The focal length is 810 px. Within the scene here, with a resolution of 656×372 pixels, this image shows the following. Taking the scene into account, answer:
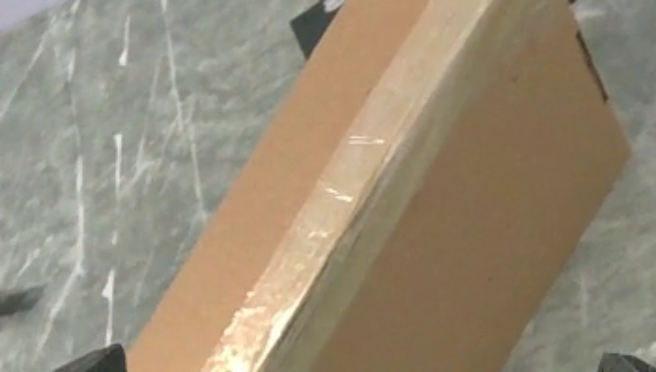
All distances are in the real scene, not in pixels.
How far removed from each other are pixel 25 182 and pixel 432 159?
18.90 inches

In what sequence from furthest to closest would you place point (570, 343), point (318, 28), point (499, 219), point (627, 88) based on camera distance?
1. point (318, 28)
2. point (627, 88)
3. point (570, 343)
4. point (499, 219)

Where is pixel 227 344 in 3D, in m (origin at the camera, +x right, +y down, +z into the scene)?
(-0.034, 0.055, 0.277)

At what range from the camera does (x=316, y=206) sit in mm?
280

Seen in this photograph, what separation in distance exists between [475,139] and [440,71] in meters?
0.037

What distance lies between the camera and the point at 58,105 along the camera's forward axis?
0.691 metres

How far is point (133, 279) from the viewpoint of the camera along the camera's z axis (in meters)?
0.573

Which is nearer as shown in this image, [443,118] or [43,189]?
[443,118]

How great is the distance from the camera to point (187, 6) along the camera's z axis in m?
0.656

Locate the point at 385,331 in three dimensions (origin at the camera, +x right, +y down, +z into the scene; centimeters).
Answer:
(2.3, 5.7, 31.1)

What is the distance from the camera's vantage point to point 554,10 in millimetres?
306

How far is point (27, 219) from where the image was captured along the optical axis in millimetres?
657

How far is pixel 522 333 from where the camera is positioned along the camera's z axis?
41.5 centimetres

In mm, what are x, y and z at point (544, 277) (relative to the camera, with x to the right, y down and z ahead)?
(111, 47, 405)

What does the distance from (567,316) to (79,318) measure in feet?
1.151

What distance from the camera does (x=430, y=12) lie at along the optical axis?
0.288 meters

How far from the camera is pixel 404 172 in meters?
0.277

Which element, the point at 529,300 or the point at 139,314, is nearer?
the point at 529,300

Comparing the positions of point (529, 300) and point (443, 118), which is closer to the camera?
point (443, 118)

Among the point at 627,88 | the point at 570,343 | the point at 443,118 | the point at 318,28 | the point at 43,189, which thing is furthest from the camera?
the point at 43,189

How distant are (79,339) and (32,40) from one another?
299mm

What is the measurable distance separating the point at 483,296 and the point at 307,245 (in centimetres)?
11.9

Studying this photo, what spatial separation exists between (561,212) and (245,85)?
278 mm
